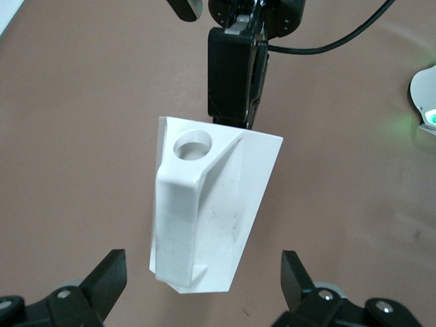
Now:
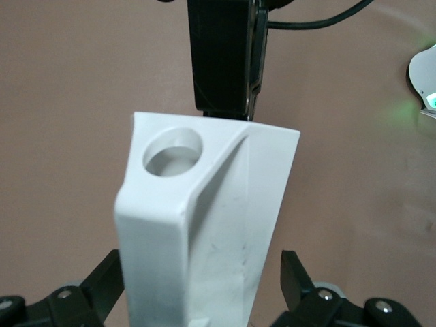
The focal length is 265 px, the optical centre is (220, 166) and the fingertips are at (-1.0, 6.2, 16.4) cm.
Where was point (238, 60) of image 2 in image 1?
[243, 83]
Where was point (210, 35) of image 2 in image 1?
[223, 62]
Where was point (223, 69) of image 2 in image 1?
[232, 88]
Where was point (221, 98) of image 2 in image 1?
[229, 110]
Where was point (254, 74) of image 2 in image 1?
[254, 91]
